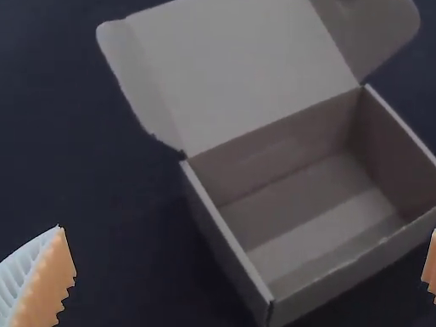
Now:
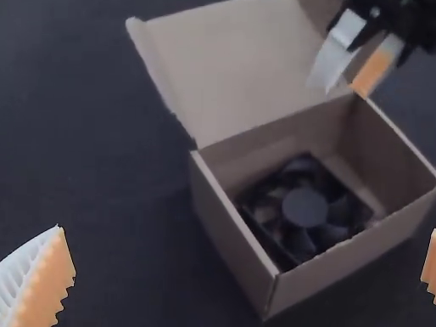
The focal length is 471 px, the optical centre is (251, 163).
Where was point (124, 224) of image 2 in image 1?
[116, 235]
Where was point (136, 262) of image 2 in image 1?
[129, 276]
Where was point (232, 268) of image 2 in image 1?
[230, 284]
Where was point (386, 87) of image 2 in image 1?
[398, 72]
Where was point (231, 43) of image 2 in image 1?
[222, 38]
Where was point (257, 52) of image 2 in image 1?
[251, 45]
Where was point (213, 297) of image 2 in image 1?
[210, 314]
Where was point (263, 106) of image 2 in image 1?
[258, 107]
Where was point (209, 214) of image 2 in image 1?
[202, 227]
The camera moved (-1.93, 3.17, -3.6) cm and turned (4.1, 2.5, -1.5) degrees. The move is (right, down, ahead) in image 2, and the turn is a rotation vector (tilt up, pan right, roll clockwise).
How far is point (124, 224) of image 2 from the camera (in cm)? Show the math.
Same point in image 1: (116, 235)
Lens distortion: too large to triangulate
Depth by eye ≈ 42.2 cm
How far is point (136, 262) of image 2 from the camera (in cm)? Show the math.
Same point in image 1: (129, 276)
Lens distortion: too large to triangulate
Depth by eye ≈ 39.8 cm
